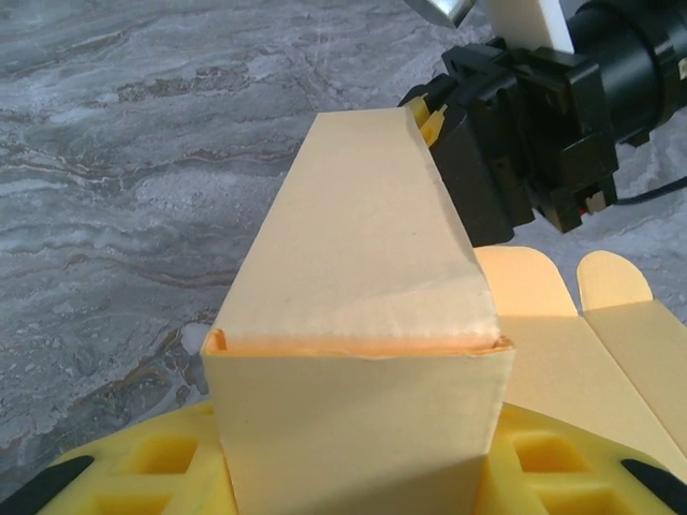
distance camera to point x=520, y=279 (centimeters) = 21
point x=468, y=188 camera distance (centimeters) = 17
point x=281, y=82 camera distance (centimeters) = 40
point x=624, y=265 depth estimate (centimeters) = 22
